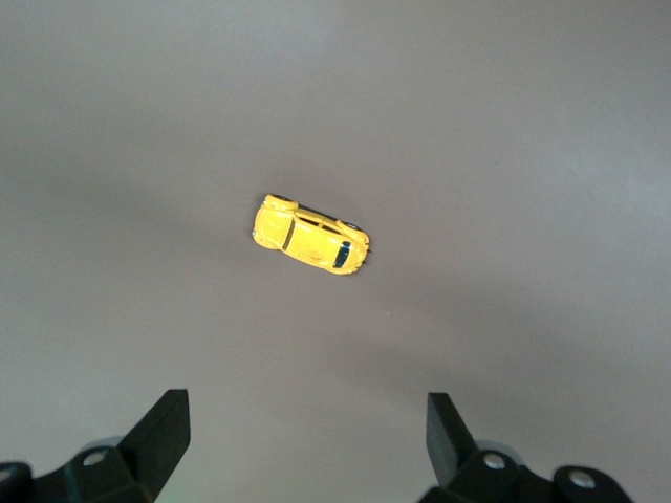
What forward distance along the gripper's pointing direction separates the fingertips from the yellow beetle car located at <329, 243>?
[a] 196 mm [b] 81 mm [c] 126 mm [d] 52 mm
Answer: a
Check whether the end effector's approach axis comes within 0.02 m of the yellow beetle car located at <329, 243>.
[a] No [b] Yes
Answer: a
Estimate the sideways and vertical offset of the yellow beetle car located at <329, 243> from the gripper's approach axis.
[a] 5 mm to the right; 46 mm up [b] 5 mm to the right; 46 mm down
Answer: a
